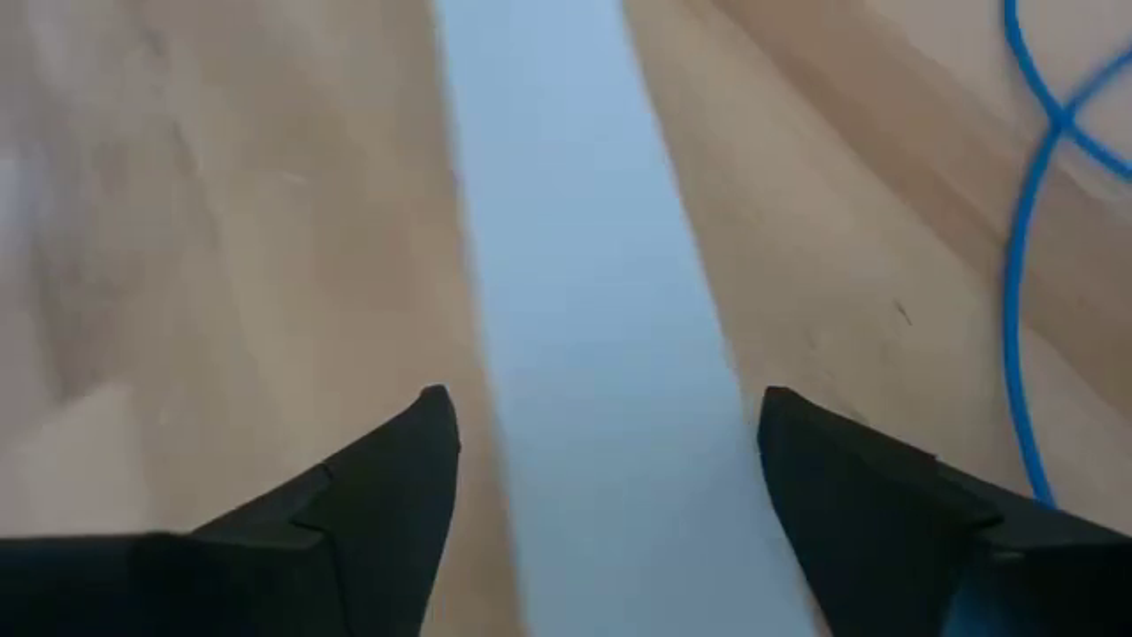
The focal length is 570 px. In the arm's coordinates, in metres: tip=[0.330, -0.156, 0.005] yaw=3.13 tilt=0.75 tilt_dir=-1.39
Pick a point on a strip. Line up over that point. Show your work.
Strip: pixel (584, 319)
Where the gripper would land: (621, 429)
Gap right in the picture ~ -0.007 m
Gap up in the picture ~ 0.025 m
Picture right, in the arm's axes = (cos(yaw), sin(yaw)) = (cos(3.13), sin(3.13)) = (-1.000, 0.012)
Picture up, in the arm's axes = (-sin(yaw), cos(yaw)) = (-0.012, -1.000)
Move = gap right * picture right + gap up * picture up = -0.007 * (-1.000, 0.012) + 0.025 * (-0.012, -1.000) = (0.007, -0.025) m
New position = tip + move = (0.330, -0.156) + (0.007, -0.025) = (0.337, -0.181) m
Length of the move = sqrt(0.007**2 + (-0.025)**2) = 0.026 m
Lined up already (within 0.02 m)? 0.026 >= 0.02, so no
